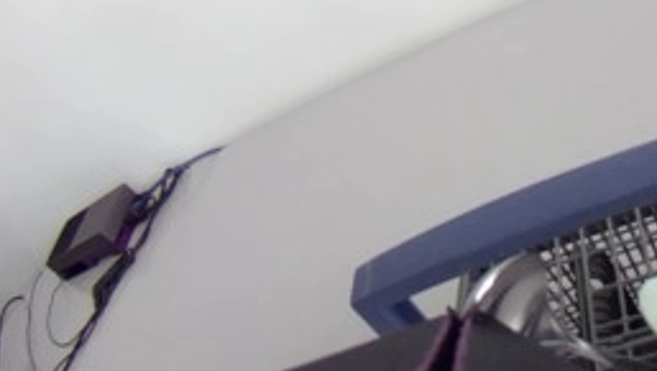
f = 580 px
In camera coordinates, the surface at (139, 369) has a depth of 68.8 centimeters.
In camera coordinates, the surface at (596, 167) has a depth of 14.9 centimeters.
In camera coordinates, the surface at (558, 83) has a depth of 52.4 centimeters.
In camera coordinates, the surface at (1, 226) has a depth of 132.2 centimeters.
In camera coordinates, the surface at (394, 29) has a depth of 74.1 centimeters.
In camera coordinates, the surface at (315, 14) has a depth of 74.9 centimeters.
